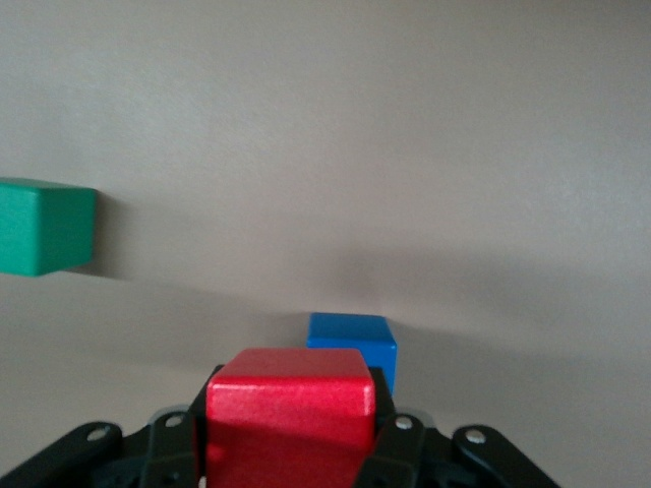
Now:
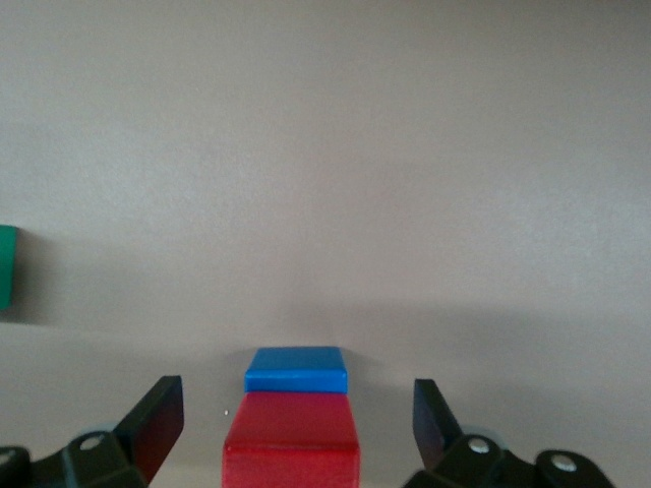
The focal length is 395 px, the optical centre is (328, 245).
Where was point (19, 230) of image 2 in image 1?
[97, 192]
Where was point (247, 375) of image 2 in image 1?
[308, 341]
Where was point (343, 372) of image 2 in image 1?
[392, 344]
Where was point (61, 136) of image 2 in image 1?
[134, 103]
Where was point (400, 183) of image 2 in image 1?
[457, 167]
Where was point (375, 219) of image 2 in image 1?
[430, 200]
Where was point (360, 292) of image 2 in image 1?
[409, 268]
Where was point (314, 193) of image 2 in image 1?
[373, 172]
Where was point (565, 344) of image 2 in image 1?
[596, 329]
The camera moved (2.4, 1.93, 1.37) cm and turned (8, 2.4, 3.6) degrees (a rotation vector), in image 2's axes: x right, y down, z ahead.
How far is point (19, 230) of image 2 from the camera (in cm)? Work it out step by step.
Match in image 1: (97, 192)
Lens distortion: small
With the camera's turn undone = (97, 192) rotated by (-8, -2.4, -3.6) degrees = (75, 262)
Shift in x = 75 − 19 = 56 px
Pixels from centre = 75 − 328 = -253 px
Depth = (focal length × move right − pixels from centre × move ahead) / shift = (395 × 2.4 − (-253) × 1.37) / 56 = (948 − (-346.61)) / 56 = 1294.61 / 56 = 23.1 cm
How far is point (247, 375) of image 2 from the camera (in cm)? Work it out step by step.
Match in image 1: (308, 341)
Lens distortion: small
With the camera's turn undone = (308, 341) rotated by (-8, -2.4, -3.6) degrees = (298, 404)
Shift in x = 298 − 247 = 51 px
Pixels from centre = 298 − 328 = -30 px
Depth = (focal length × move right − pixels from centre × move ahead) / shift = (395 × 2.4 − (-30) × 1.37) / 51 = (948 − (-41.1)) / 51 = 989.1 / 51 = 19.4 cm
